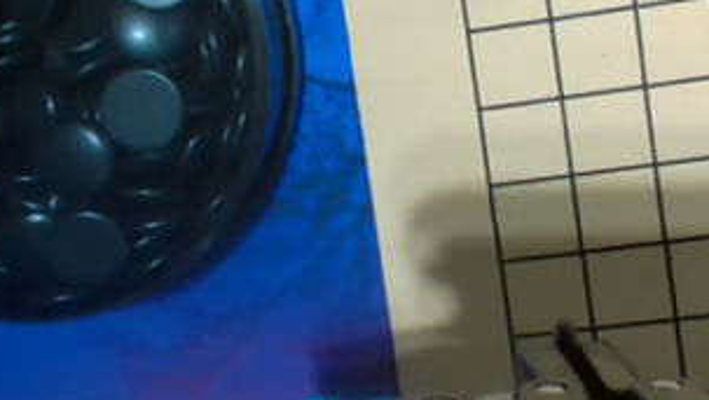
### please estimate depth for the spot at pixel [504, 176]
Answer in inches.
12.0 inches

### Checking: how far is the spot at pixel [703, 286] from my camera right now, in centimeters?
30.3 centimeters

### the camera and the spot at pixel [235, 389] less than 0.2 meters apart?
no

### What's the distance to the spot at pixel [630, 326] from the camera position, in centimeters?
30.8 centimeters

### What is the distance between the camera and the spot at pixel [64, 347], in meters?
0.331 meters

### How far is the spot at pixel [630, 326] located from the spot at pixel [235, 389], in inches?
4.7 inches

